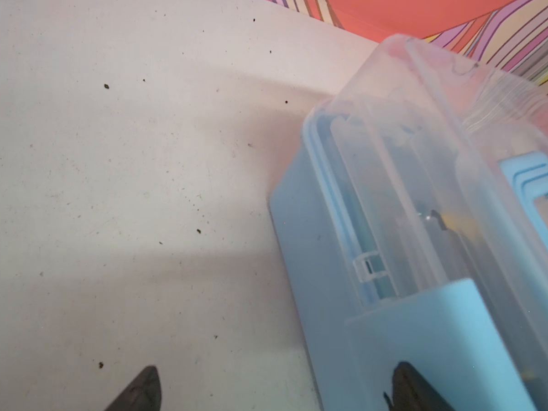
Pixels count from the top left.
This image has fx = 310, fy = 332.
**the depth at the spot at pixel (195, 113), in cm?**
23.8 cm

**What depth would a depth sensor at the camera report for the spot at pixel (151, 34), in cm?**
26.1 cm

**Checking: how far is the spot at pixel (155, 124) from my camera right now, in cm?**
21.7 cm

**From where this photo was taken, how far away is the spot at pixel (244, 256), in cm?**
19.5 cm

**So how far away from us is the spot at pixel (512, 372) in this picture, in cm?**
8.2 cm

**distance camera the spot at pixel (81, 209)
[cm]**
16.9 cm

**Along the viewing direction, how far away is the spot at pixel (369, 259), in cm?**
13.3 cm

